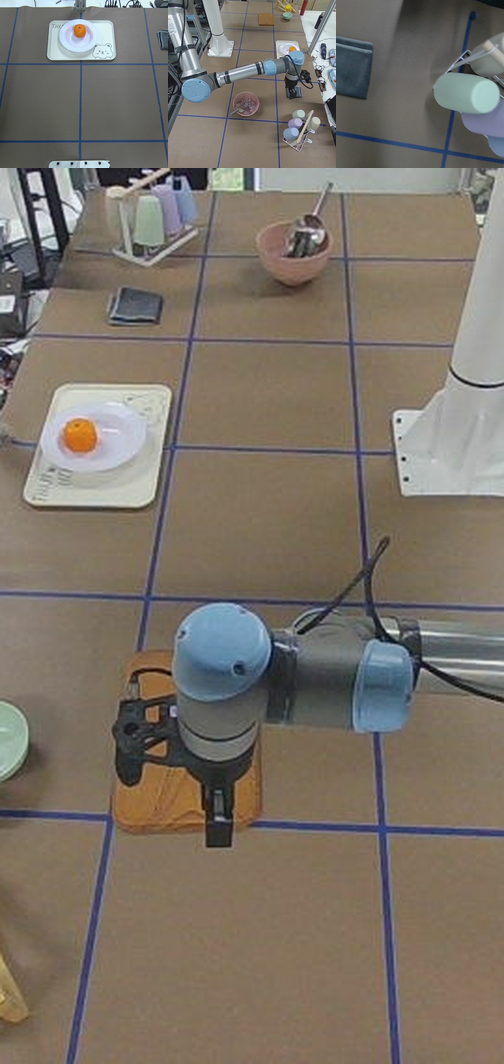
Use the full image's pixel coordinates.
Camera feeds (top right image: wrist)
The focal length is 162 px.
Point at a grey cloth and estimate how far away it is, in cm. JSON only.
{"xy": [344, 66], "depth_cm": 38.8}
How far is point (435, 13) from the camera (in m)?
0.421
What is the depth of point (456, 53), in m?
0.411
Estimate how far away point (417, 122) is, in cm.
38.4
